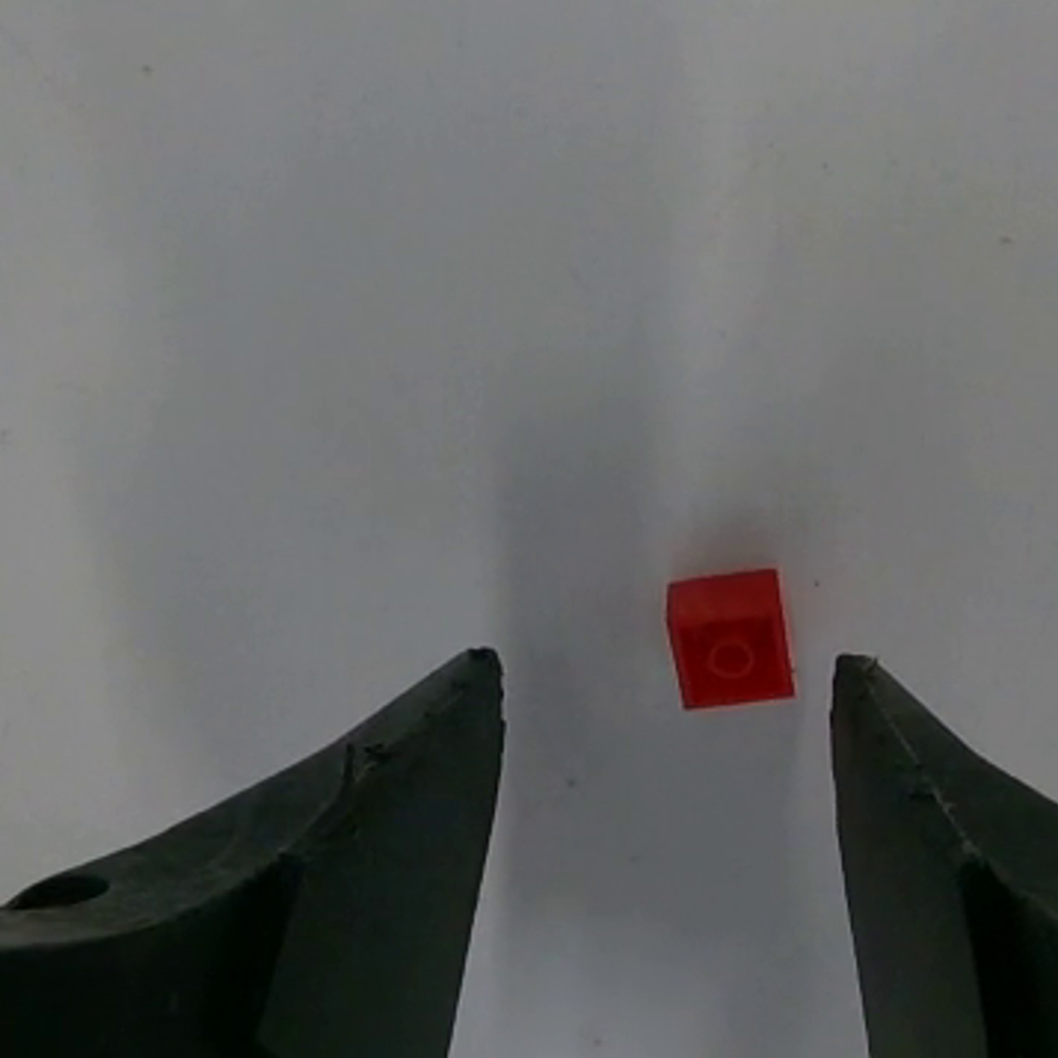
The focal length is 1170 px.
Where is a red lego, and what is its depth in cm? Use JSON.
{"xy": [727, 614], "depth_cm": 15.9}
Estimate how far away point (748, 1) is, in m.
0.13
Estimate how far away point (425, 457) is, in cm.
15.9
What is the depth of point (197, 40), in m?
0.13
